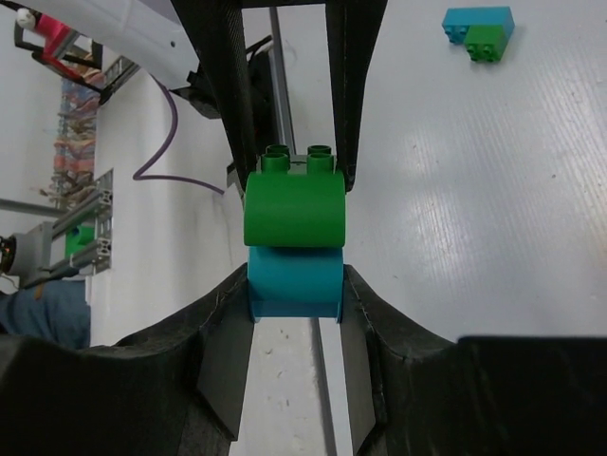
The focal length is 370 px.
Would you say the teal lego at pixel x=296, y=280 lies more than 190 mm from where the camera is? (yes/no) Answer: no
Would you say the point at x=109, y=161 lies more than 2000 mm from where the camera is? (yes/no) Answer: no
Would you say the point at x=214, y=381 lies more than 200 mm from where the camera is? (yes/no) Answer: no
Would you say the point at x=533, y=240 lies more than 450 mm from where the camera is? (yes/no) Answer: no
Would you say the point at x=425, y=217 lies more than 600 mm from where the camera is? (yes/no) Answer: no
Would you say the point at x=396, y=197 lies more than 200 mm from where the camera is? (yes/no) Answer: yes
